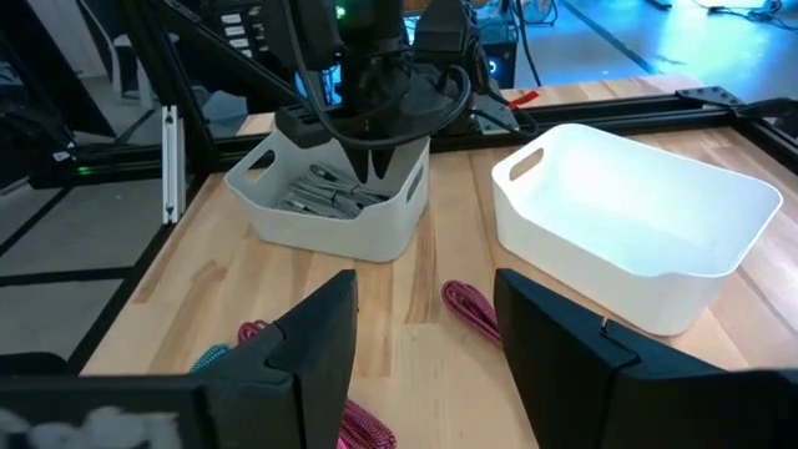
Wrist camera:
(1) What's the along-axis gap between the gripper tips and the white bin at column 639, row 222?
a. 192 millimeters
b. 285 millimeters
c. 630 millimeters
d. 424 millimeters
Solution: b.
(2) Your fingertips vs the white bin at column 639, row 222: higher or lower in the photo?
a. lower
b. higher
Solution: a.
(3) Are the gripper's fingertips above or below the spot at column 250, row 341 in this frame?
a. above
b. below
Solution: a.
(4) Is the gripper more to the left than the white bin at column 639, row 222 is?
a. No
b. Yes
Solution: b.
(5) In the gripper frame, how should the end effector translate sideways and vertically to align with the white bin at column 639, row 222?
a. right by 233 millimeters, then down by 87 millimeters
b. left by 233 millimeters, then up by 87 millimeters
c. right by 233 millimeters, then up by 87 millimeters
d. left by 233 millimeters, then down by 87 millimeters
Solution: a.
